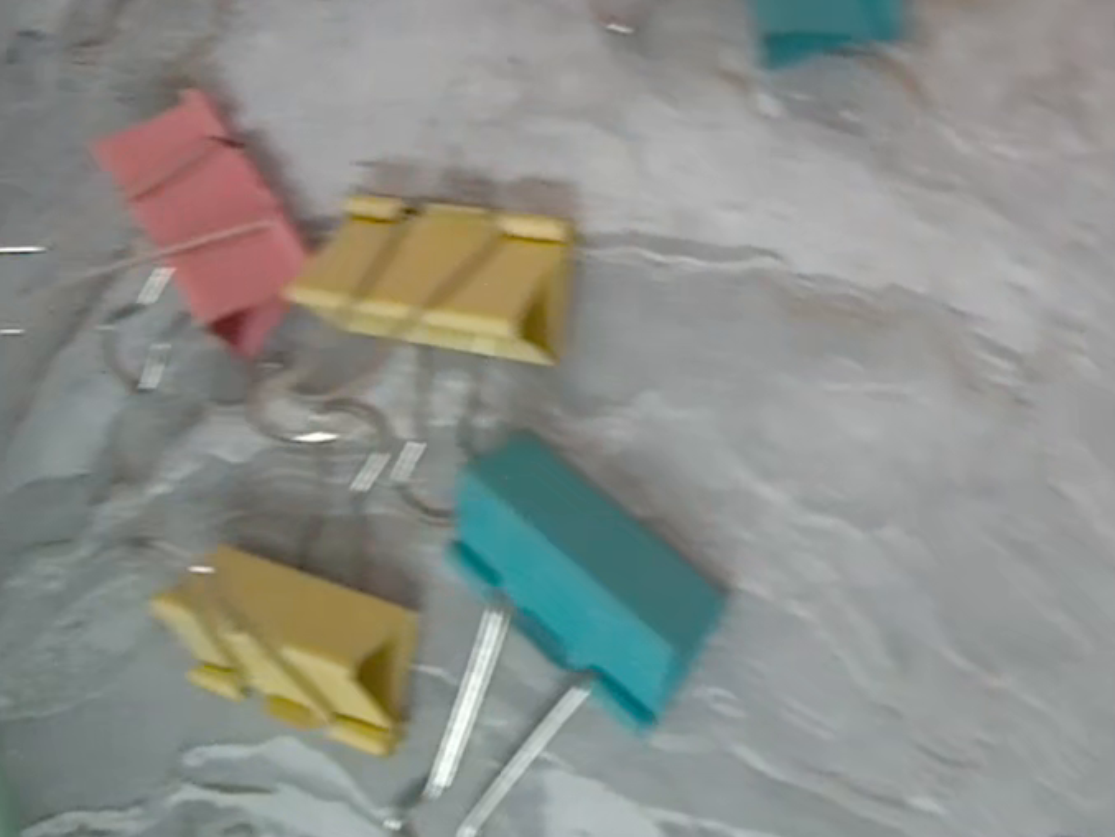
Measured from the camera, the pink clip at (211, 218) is 23.2 centimetres away.
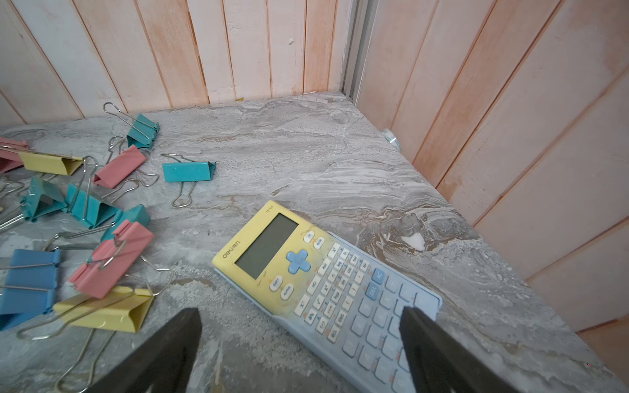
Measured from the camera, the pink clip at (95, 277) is 15.6 centimetres away.
